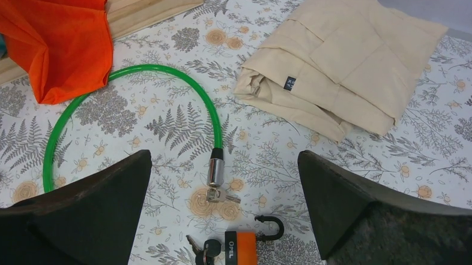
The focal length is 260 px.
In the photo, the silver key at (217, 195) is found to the left of the gripper.
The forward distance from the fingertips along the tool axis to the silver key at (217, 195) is 8.2 cm.
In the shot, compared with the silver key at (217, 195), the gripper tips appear higher.
